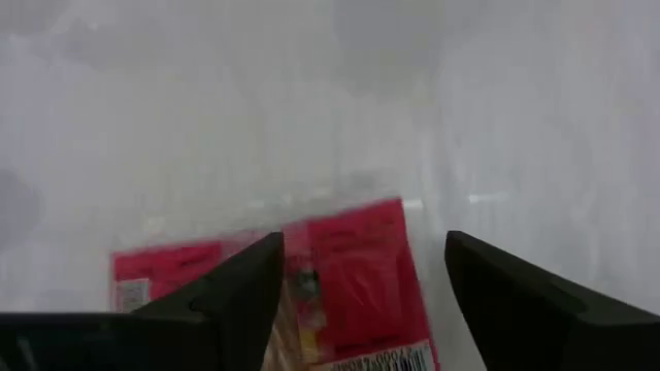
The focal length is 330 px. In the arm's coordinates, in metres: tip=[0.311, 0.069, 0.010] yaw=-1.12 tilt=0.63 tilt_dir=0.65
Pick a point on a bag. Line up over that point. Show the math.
Bag: pixel (351, 269)
Going straight down, the gripper lands at: (365, 245)
Offset right in the image ≈ -0.005 m
Offset up in the image ≈ -0.008 m
Image right, in the arm's axes = (cos(yaw), sin(yaw)) = (cos(-1.12), sin(-1.12)) = (0.436, -0.900)
Image up, in the arm's axes = (-sin(yaw), cos(yaw)) = (0.900, 0.436)
Move = offset right × image right + offset up × image up = -0.005 × (0.436, -0.900) + (-0.008) × (0.900, 0.436) = (-0.009, 0.001) m
New position = tip + move = (0.311, 0.069) + (-0.009, 0.001) = (0.302, 0.070) m
Length of the move = √((-0.009)² + 0.001²) = 0.009 m
Lined up already (within 0.02 m)? 0.009 < 0.02, so yes
